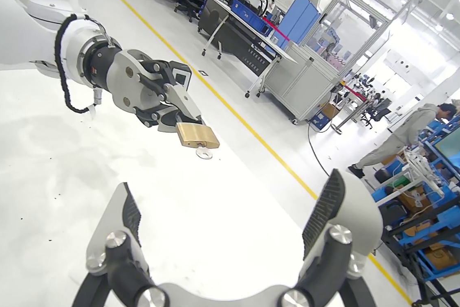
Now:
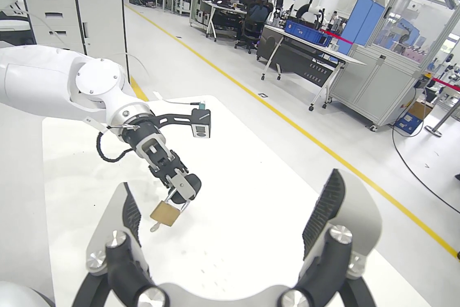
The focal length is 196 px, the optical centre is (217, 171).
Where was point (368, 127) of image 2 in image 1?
[290, 120]
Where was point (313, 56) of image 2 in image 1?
[252, 42]
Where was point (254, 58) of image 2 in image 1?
[195, 29]
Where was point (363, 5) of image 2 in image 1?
[301, 3]
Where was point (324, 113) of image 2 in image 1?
[257, 102]
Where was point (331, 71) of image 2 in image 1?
[268, 63]
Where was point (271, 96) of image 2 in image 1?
[210, 76]
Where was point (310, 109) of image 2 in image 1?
[246, 96]
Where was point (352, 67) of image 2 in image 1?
[286, 63]
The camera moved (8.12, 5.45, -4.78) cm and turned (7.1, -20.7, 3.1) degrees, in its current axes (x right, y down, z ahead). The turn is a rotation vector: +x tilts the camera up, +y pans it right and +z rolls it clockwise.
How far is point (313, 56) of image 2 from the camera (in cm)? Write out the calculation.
Same point in image 1: (252, 42)
Lens distortion: small
Without the rotation = (252, 42) rotated by (-7.1, 20.7, -3.1) degrees = (320, 57)
Parallax in x = 320 - 313 = 7 px, too small to triangulate
Depth ≈ 254.3 cm
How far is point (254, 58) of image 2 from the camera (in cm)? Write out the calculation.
Same point in image 1: (195, 29)
Lens distortion: small
Without the rotation = (195, 29) rotated by (-7.1, 20.7, -3.1) degrees = (259, 61)
Parallax in x = 259 - 254 = 5 px, too small to triangulate
Depth ≈ 392.4 cm
